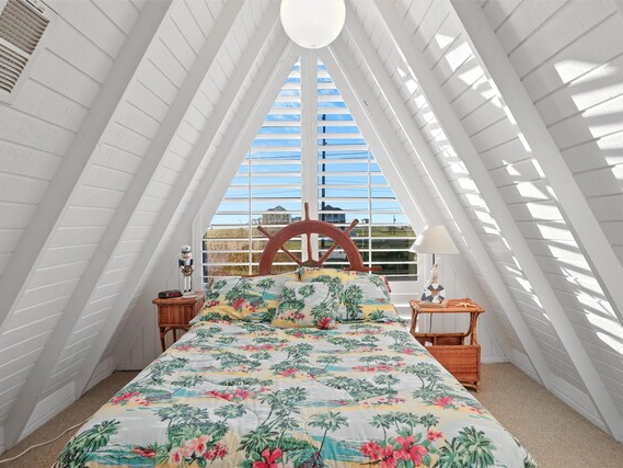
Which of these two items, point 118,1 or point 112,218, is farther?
point 112,218

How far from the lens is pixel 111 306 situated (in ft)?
9.98

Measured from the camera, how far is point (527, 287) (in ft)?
8.56

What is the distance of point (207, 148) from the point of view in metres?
2.94

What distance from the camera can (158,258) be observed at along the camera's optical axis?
3.56m

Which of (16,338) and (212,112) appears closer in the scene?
(16,338)

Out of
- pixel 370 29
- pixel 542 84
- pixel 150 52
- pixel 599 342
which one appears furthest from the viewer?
pixel 370 29

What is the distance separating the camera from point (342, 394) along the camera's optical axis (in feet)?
5.55

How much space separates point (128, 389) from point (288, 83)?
270 centimetres

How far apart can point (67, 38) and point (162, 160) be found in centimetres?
102

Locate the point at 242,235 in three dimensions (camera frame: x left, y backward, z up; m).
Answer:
(0.56, -3.77, -0.01)

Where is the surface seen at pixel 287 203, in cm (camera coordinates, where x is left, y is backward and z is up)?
(20, -376, 25)

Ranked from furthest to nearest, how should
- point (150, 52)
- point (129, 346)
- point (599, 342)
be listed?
point (129, 346) → point (599, 342) → point (150, 52)

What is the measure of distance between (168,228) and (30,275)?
1.58m

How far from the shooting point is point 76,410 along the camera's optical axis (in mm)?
2906

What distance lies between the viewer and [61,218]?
1758 mm

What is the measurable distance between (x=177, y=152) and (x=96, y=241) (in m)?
0.73

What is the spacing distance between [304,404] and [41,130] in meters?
1.27

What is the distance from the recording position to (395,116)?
3042 millimetres

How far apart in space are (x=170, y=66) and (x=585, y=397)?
2.87 m

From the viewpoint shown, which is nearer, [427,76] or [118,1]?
[118,1]

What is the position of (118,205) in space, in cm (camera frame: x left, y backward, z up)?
(97, -234, 14)

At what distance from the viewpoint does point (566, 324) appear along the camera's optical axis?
238cm
